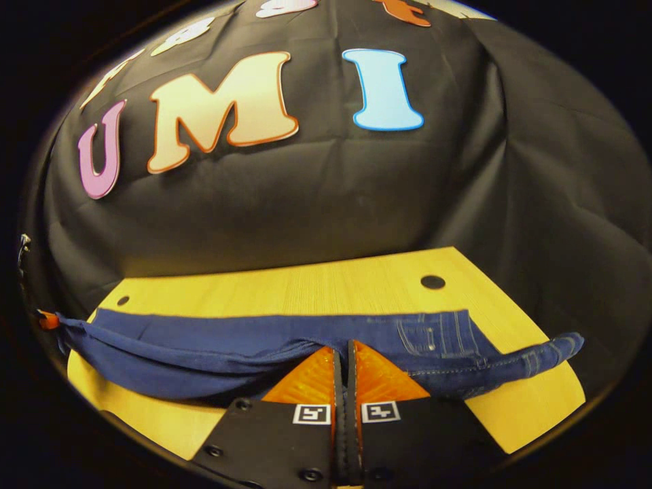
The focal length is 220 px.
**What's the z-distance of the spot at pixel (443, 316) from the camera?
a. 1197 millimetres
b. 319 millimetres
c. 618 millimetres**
b.

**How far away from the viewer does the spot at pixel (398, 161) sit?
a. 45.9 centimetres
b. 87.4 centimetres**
a.

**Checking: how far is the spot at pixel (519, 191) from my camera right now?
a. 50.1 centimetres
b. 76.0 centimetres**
a.

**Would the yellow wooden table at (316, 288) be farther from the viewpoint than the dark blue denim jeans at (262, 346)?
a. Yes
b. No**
a.

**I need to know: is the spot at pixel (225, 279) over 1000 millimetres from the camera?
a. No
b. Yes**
a.

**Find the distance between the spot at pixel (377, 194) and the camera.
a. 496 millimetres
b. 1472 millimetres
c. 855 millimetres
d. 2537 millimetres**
a.

